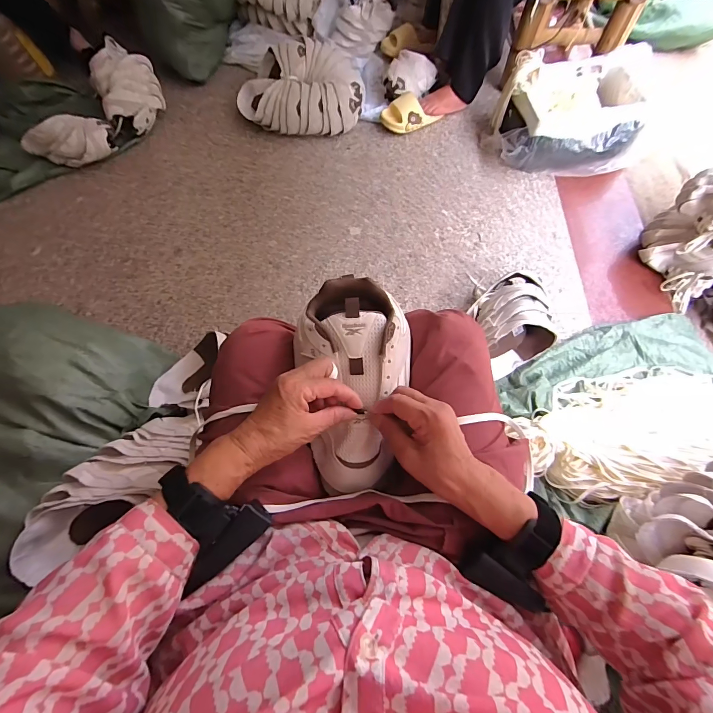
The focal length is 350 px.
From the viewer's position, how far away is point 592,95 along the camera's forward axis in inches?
42.67

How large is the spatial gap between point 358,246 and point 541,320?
0.541 meters

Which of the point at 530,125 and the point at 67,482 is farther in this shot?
the point at 530,125

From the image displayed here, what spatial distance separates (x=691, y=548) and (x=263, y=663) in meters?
0.666

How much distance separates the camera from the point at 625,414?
30.58 inches

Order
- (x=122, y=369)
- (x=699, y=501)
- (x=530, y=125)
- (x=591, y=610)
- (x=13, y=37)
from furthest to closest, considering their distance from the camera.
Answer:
(x=13, y=37), (x=530, y=125), (x=122, y=369), (x=699, y=501), (x=591, y=610)

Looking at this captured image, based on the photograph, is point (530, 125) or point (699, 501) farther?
point (530, 125)

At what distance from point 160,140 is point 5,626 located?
1.476 metres

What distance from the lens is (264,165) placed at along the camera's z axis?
1.189 meters

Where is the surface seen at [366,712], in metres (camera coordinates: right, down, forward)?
(0.005, 0.194, 0.190)

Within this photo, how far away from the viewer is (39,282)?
1.016 m

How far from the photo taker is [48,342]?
657 mm

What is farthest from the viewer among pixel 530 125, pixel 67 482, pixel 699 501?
pixel 530 125

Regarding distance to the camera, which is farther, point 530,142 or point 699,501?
point 530,142

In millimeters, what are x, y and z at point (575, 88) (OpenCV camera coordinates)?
(666, -815, 1061)

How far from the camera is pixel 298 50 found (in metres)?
1.185

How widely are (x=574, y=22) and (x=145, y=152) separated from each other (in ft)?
4.849

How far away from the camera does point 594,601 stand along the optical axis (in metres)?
0.276

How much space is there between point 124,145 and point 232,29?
739 millimetres

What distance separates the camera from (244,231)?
3.522ft

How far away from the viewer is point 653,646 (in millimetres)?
257

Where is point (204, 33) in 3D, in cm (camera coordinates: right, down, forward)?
(-56.2, -119.7, 129.4)

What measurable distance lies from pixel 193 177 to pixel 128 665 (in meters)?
1.298
